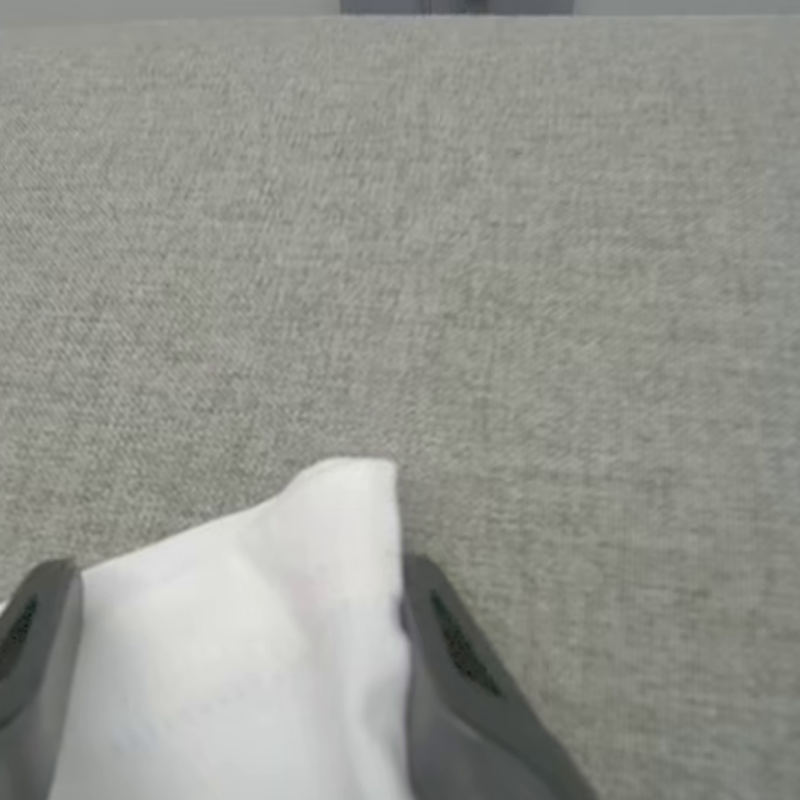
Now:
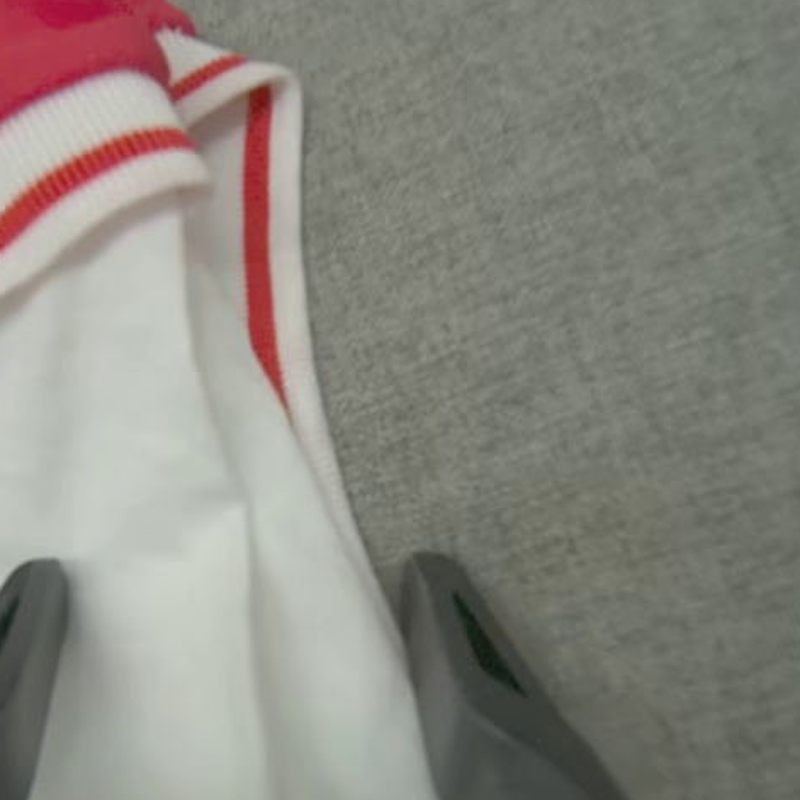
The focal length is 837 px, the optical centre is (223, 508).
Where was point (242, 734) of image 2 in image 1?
moved
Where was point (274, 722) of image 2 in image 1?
moved
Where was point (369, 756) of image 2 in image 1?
moved
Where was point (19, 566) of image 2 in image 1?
moved
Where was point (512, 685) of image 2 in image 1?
on the gripper
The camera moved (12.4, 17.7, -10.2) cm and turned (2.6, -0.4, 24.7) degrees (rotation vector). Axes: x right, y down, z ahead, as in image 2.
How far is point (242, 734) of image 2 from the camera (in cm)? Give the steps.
Same point in image 1: it moved, so can't triangulate
Estimated depth ≈ 9.2 cm
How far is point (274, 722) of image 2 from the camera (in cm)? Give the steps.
Same point in image 1: it moved, so can't triangulate
Estimated depth ≈ 9.1 cm
